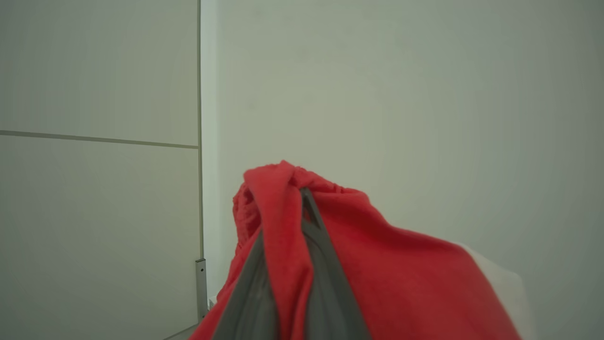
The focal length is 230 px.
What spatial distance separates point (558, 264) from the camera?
295mm

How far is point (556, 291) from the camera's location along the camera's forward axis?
296mm
